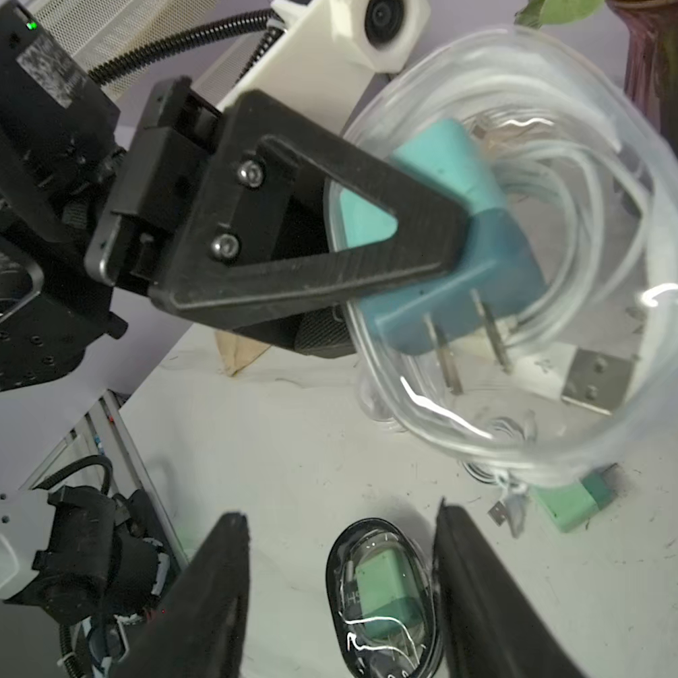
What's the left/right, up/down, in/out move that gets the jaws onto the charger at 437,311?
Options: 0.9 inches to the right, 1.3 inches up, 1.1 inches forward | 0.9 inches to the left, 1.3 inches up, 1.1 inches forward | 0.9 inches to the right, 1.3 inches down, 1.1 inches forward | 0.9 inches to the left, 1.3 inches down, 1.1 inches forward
0.9 inches to the right, 1.3 inches up, 1.1 inches forward
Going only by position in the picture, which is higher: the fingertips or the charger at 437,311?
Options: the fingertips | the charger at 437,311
the charger at 437,311
